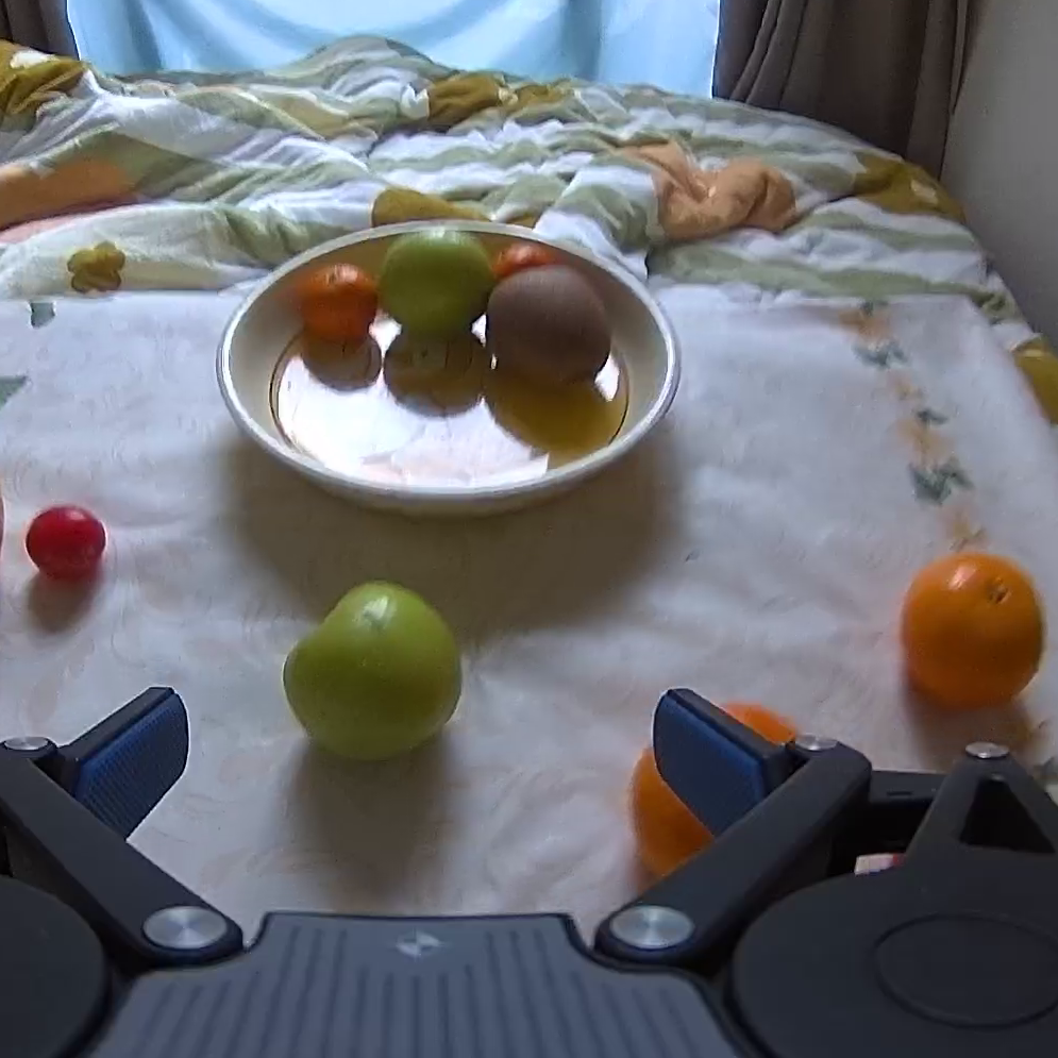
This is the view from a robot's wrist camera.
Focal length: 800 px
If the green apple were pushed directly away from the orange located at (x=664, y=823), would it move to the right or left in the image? Left
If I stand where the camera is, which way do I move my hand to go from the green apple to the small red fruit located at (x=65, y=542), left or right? Left
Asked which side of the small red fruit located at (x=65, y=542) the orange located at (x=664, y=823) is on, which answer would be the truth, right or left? Right
